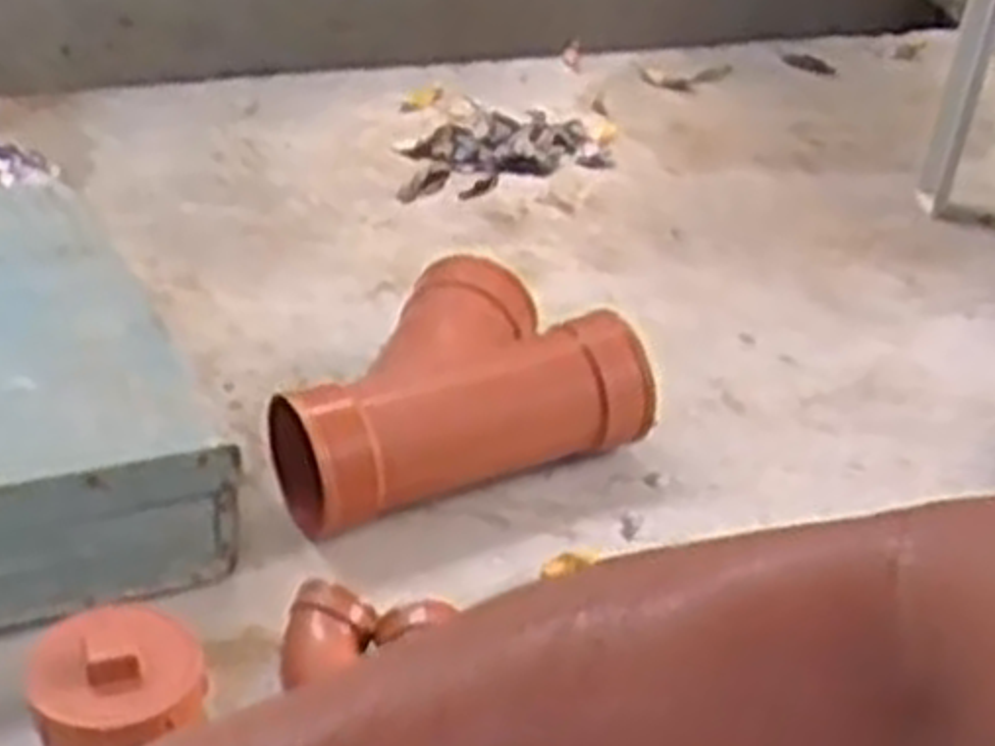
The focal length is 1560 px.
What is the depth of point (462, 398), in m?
1.240
